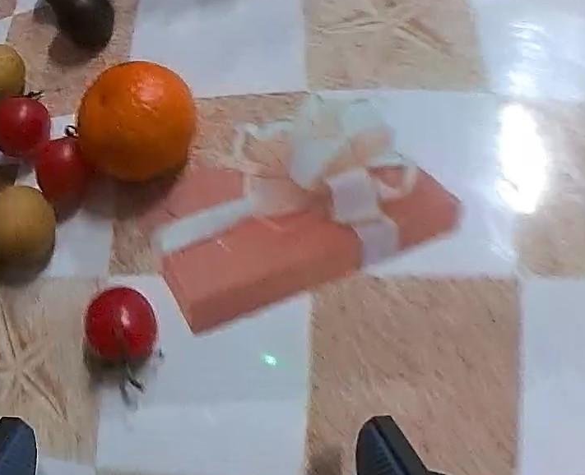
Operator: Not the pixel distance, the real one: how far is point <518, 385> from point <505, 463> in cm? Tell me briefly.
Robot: 2.4 cm or so.
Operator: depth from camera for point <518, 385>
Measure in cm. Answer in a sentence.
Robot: I'd estimate 14.0 cm.
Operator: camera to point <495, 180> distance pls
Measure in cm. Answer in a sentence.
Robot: Its depth is about 15.7 cm.
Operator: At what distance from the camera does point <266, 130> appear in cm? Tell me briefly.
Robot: Looks like 16.8 cm.
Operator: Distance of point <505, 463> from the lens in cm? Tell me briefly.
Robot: Looks like 13.3 cm.
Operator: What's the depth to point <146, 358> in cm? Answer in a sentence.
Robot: It's roughly 15.0 cm from the lens.
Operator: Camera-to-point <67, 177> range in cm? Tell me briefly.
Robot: Somewhere near 15.3 cm.
